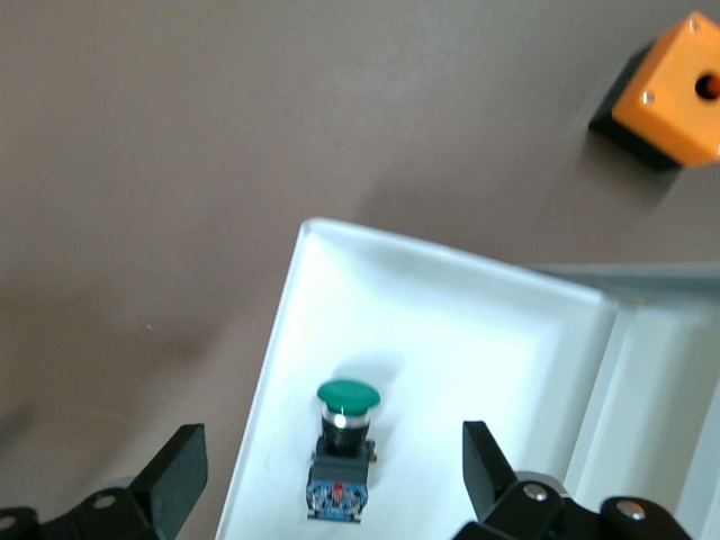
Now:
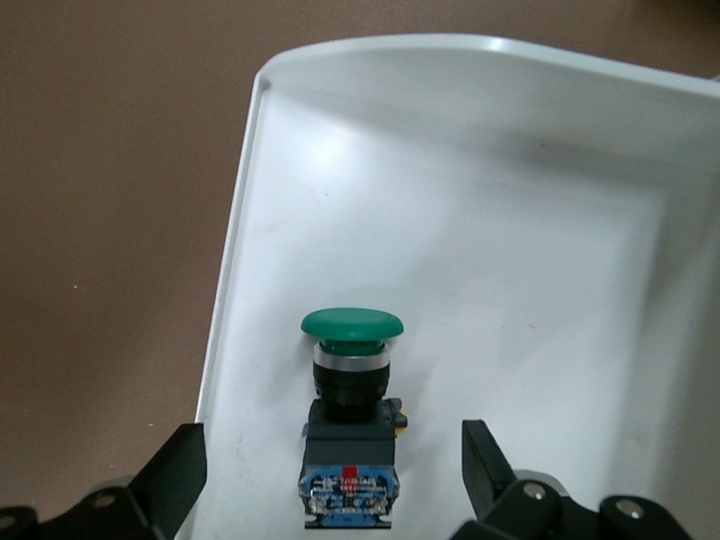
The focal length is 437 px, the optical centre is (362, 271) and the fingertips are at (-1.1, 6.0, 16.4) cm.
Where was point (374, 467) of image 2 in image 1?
[353, 484]
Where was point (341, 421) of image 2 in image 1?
[336, 454]
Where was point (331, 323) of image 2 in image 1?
[335, 394]
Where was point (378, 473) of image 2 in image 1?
[356, 488]
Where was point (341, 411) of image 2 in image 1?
[336, 448]
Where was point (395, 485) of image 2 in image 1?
[365, 497]
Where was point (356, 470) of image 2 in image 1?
[342, 485]
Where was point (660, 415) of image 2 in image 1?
[547, 466]
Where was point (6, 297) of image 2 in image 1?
[96, 329]
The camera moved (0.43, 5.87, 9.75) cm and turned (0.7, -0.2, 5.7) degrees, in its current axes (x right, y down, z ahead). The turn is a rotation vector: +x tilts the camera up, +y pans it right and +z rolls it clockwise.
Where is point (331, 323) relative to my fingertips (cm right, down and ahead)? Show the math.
Match in image 1: (335, 394)
Lens distortion: small
Corrected for the turn = (335, 394) rotated by (-0.7, 0.2, -5.7) degrees = (349, 402)
Parallax in y = 402 − 323 = 79 px
Pixels from centre = 402 − 271 = 131 px
Depth = (focal length × move down − pixels from centre × move ahead) ÷ parallax = (437 × 5.87 − 131 × 9.75) ÷ 79 = (2565.19 − 1277.25) ÷ 79 = 1287.94 ÷ 79 = 16.3 cm
Right of the camera = (x − centre x) × depth ÷ focal length = (331 − 362) × 16.3 ÷ 437 = -1.2 cm
Down from the camera = (y − centre y) × depth ÷ focal length = (323 − 271) × 16.3 ÷ 437 = 1.9 cm
Offset = (right, down, depth) − fingertips = (-1.2, 1.9, 16.3) − (-1.1, 6.0, 16.4) = (-0.1, -4.1, -0.1) cm
Between the fingers? no
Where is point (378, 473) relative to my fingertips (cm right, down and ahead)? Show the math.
Match in image 1: (356, 488)
Lens distortion: small, but the point shifts too little to triangulate reliably
Depth by eye ≈ 15.6 cm
Right of the camera = (x − centre x) × depth ÷ focal length = (378 − 362) × 15.6 ÷ 437 = 0.6 cm
Down from the camera = (y − centre y) × depth ÷ focal length = (473 − 271) × 15.6 ÷ 437 = 7.2 cm
Offset = (right, down, depth) − fingertips = (0.6, 7.2, 15.6) − (-1.1, 6.0, 16.4) = (1.7, 1.2, -0.8) cm
Between the fingers? maybe
